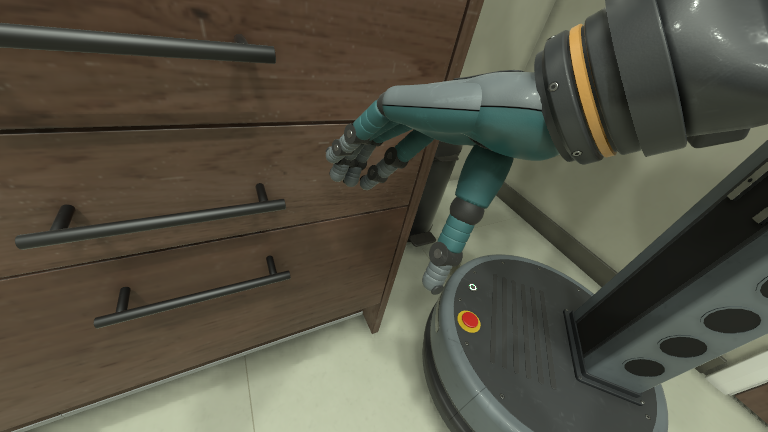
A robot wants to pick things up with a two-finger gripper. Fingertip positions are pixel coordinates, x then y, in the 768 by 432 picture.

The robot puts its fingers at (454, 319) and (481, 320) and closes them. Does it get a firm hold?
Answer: Yes

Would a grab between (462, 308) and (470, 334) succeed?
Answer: Yes

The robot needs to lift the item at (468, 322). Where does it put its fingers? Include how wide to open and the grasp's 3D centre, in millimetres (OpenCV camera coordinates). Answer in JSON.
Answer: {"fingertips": [[457, 312], [481, 331]], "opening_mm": 56, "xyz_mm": [172, 213, 572]}

